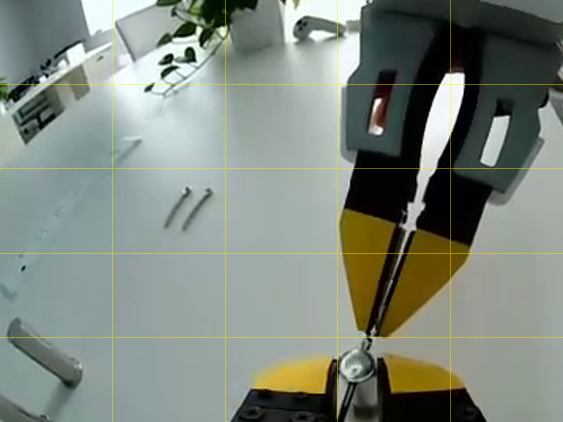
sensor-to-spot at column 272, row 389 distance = 8.6 cm.
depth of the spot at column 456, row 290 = 18.5 cm.
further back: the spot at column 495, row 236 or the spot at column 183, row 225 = The spot at column 183, row 225.
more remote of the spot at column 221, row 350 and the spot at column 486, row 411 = The spot at column 221, row 350.
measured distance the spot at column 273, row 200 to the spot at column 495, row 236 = 18.5 cm.
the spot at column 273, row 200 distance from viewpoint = 29.1 cm.
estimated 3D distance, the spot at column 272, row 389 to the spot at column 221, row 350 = 12.1 cm.
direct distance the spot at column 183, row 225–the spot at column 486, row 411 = 27.1 cm.
